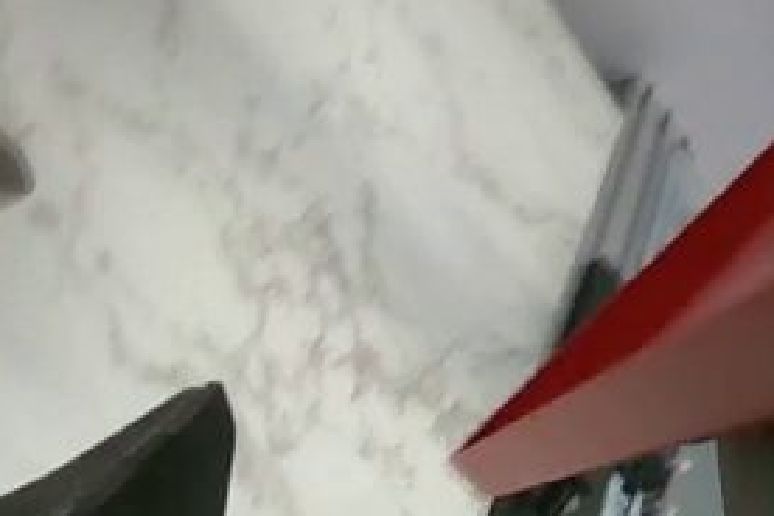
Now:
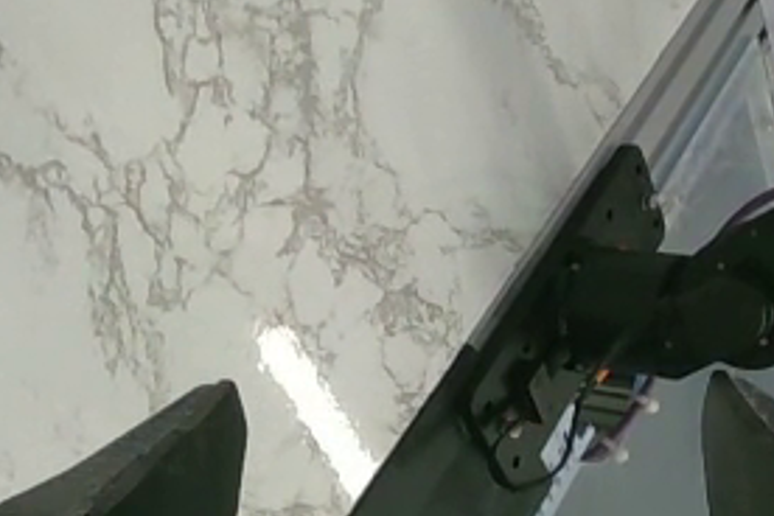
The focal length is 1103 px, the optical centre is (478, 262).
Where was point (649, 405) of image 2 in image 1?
[681, 464]
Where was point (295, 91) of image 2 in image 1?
[332, 275]
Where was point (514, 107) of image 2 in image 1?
[496, 251]
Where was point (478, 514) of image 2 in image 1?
out of view
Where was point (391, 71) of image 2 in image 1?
[395, 246]
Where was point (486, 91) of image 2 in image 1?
[471, 243]
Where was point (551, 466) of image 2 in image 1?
out of view
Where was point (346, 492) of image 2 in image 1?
out of view
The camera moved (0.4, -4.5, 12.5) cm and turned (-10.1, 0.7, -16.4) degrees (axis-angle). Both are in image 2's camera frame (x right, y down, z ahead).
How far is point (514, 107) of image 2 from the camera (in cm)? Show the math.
Same point in image 1: (496, 251)
Lens distortion: small
With the camera's turn undone = (496, 251) rotated by (10.1, -0.7, 16.4) degrees = (513, 61)
Shift in y = 61 − 107 = -46 px
Pixels from centre = 61 − 262 = -201 px
Depth = (focal length × move down − pixels from centre × move ahead) ÷ shift = (1103 × (-4.5) − (-201) × 12.5) ÷ (-46) = (-4963.5 − (-2512.5)) ÷ (-46) = -2451 ÷ (-46) = 53.3 cm
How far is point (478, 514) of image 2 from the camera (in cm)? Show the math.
Same point in image 1: out of view, so can't triangulate
Depth by eye ≈ 52.8 cm
